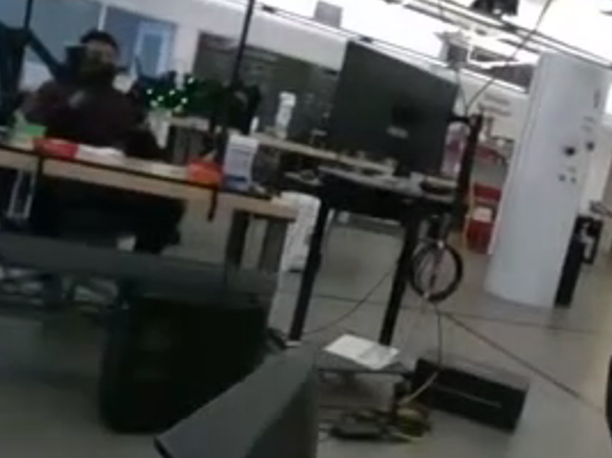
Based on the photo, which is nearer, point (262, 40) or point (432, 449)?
point (432, 449)

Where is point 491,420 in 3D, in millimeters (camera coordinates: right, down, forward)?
(681, 700, 2630)

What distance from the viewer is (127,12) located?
4.791m

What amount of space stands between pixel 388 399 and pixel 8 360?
1.246 m

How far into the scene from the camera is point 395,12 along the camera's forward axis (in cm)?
494.4

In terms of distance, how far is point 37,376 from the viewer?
237.9 cm

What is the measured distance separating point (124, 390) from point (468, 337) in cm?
171.3

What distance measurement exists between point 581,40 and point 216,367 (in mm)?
3652

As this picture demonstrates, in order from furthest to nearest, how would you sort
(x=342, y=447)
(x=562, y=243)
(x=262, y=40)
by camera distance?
(x=262, y=40) → (x=562, y=243) → (x=342, y=447)

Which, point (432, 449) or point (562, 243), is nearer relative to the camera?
point (432, 449)

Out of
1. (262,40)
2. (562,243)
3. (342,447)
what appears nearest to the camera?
(342,447)

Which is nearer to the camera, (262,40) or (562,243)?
(562,243)

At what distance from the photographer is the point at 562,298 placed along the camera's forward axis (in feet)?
14.238

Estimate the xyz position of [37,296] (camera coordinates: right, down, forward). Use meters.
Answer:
(-0.956, 0.248, 2.811)

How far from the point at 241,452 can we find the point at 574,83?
434.0 centimetres

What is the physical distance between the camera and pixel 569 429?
8.742 feet

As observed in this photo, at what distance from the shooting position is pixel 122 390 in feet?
7.395

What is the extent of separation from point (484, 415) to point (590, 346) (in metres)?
1.192

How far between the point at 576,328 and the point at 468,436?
158.8 cm

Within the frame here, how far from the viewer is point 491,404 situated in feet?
8.645

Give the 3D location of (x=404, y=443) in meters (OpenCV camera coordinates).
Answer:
(0.320, 0.688, 2.341)

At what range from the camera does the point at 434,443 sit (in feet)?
7.785

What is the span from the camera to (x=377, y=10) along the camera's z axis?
16.198 feet
